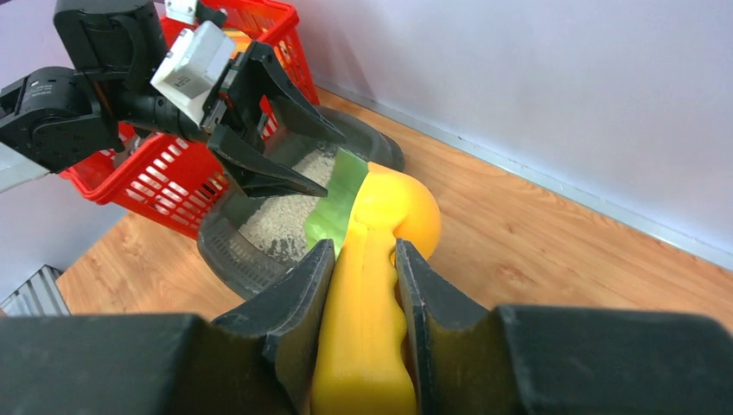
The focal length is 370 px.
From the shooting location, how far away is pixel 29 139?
11.81 inches

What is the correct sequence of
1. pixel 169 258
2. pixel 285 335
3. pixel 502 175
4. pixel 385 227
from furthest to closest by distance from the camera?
pixel 169 258 > pixel 502 175 > pixel 385 227 > pixel 285 335

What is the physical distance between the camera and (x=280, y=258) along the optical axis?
0.662m

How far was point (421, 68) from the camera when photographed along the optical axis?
0.632 m

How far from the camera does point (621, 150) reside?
48.4 centimetres

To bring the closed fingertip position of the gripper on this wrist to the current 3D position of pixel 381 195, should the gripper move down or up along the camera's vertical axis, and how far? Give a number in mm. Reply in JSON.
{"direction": "up", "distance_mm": 23}

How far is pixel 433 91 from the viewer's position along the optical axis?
0.659m

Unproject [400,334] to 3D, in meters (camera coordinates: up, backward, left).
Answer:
(-0.033, -0.095, -0.010)

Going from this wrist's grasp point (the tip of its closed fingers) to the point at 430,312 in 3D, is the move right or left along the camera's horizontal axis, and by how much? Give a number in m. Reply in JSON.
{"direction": "right", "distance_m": 0.020}

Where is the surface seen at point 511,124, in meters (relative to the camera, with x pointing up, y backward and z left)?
(0.129, -0.592, -0.238)

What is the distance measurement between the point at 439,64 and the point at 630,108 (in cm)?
27.5

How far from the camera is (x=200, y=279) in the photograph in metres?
0.693

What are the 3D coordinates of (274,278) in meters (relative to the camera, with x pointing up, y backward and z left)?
(-0.111, -0.561, 0.134)

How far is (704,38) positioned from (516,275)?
33.7 cm

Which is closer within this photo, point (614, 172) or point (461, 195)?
point (614, 172)

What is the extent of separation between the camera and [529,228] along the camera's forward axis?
568mm

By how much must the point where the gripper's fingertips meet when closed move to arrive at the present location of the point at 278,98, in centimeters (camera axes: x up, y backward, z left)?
(11.7, -19.7, 7.3)

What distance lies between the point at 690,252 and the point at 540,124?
0.261 metres

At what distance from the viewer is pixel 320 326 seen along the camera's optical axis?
0.319ft

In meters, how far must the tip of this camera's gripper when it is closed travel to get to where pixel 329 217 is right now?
0.262

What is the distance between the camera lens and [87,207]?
0.837 metres

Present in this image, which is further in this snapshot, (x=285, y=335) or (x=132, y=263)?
(x=132, y=263)

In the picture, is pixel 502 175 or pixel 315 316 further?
pixel 502 175

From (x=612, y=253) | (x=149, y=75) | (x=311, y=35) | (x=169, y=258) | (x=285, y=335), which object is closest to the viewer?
(x=285, y=335)

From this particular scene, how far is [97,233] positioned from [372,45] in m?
0.774

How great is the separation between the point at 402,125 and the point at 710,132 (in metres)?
0.469

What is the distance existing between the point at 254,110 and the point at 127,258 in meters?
0.618
